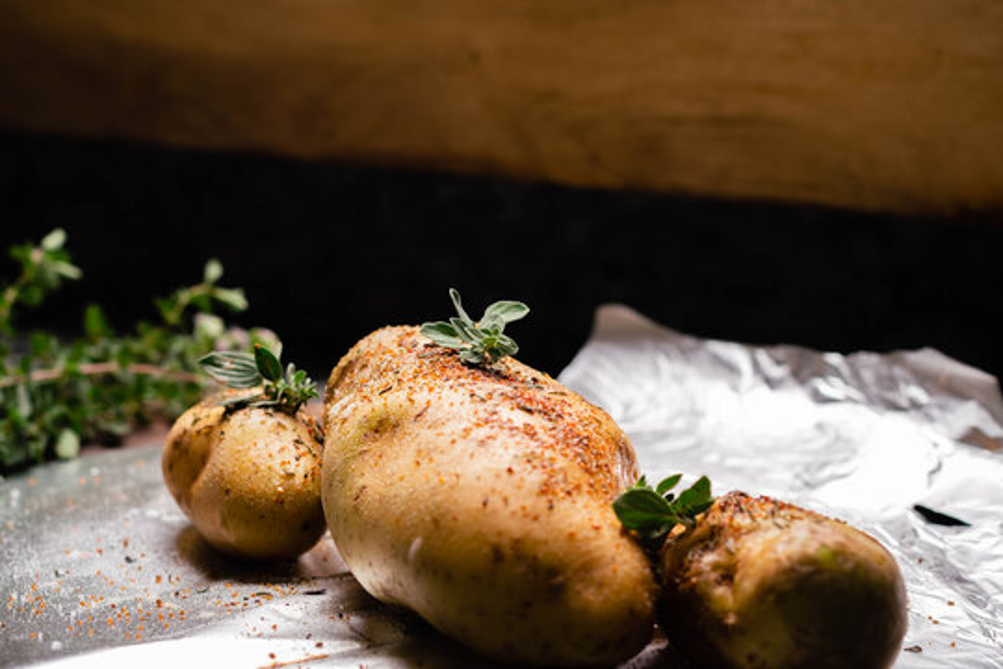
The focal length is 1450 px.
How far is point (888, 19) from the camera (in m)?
0.606
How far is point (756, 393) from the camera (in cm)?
58.4
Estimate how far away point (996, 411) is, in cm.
54.5
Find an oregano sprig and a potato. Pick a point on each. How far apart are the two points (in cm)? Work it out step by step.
Oregano sprig: at (260, 380), depth ≈ 46.7 cm
Potato: at (246, 478), depth ≈ 43.8 cm
Offset in the image plane ≈ 2.9 cm
Depth offset = 46.7 − 43.8 = 2.9 cm
Straight-line distance = √(offset in the image plane² + depth offset²) = √(2.9² + 2.9²) = 4.1 cm
